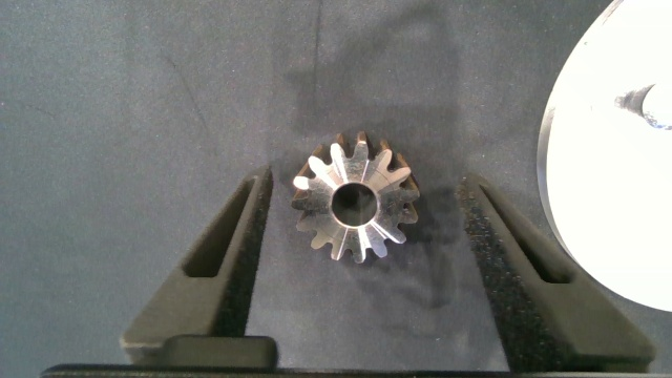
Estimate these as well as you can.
How far is the loose planetary gear at (355, 200) to the spot at pixel (228, 324) in centimetres?
Answer:
6.1 cm
Please tell me the depth of the spot at pixel (228, 324) as seen from the camera. I need it in centimetres.
Answer:
7.1 cm
I need to know which is nearer the camera, the loose planetary gear at (355, 200) or the spot at pixel (326, 293).
Answer:
The loose planetary gear at (355, 200)
How much distance lies between the spot at pixel (345, 110) and the spot at pixel (326, 293), point to point in centimetres?
Answer:
7.8 cm
